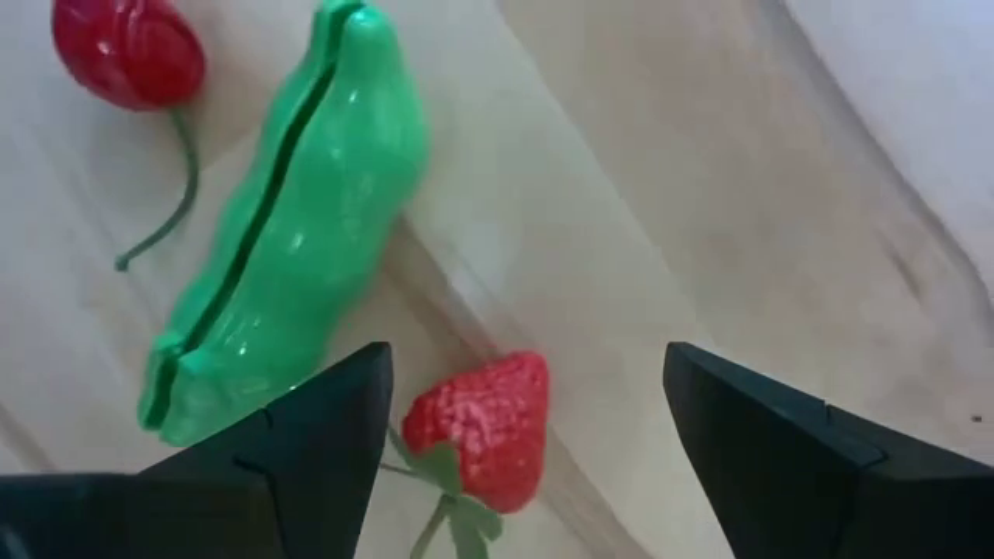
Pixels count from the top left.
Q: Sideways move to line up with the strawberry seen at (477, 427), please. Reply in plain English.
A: 14 mm to the left, roughly.
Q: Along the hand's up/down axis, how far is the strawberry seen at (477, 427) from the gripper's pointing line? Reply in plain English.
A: Nudge it 13 mm down.
